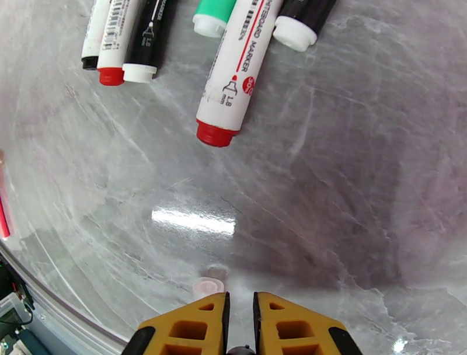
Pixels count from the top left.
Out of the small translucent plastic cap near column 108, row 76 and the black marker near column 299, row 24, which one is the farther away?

small translucent plastic cap

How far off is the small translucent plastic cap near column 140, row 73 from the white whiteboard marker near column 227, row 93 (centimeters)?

4

